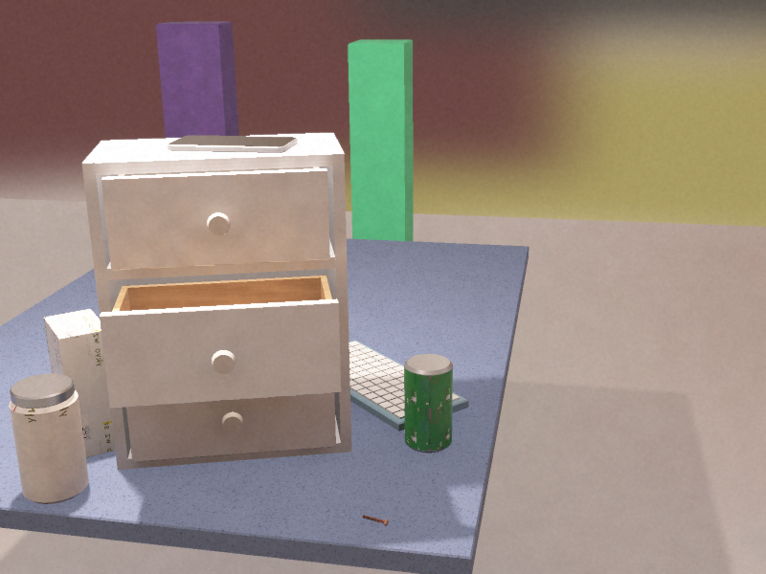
Question: Next: overall length of the jar at (48, 438).
Answer: About 0.16 metres.

Question: Looking at the can at (428, 403), how wide is it?
Answer: About 0.06 metres.

Question: How far away from the viewer does the jar at (48, 438) sit?
Answer: About 1.14 metres.

Question: what's the real distance the can at (428, 403) to the phone at (233, 143)
Answer: About 0.42 metres.

Question: From where this photo was taken, how far away is the phone at (233, 143)?
Answer: About 1.18 metres.

